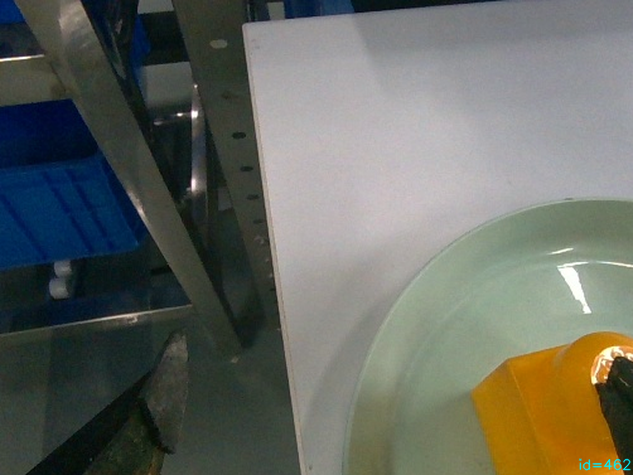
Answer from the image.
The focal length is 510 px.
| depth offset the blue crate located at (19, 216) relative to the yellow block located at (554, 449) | 0.539m |
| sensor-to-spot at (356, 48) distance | 0.240m |
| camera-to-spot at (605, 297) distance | 0.171m |
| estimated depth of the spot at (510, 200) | 0.195m |
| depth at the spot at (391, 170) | 0.204m |
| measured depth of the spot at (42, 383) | 0.873m |
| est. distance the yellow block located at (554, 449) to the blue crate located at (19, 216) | 0.686m |
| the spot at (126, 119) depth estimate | 0.385m |
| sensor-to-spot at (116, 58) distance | 0.352m |
